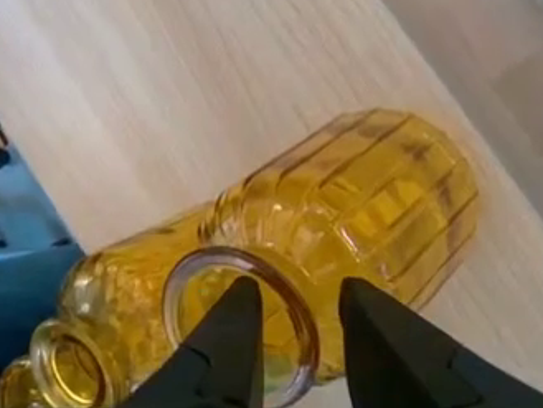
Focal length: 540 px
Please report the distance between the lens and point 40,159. Roughly 28.4 cm from the viewpoint.
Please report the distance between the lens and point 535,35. Roughly 29.2 cm from the viewpoint.
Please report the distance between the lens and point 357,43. Roughly 19.3 cm from the viewpoint.
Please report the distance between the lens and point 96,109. Roughly 25.8 cm from the viewpoint.
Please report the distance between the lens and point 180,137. Roughly 24.0 cm from the viewpoint.
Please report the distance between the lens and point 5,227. Roughly 184.5 cm from the viewpoint.
